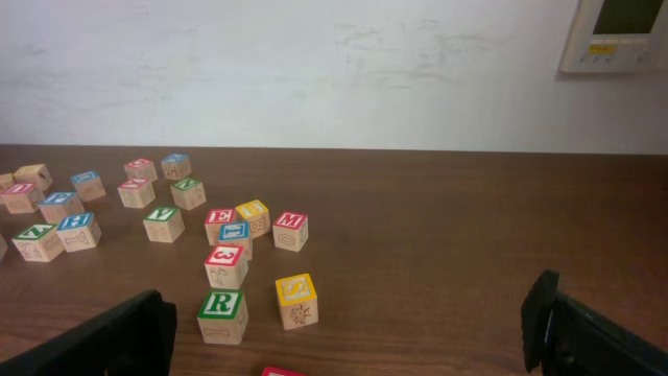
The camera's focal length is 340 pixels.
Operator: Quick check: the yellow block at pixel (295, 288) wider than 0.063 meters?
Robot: no
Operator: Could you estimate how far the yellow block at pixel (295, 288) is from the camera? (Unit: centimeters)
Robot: 28.9 centimeters
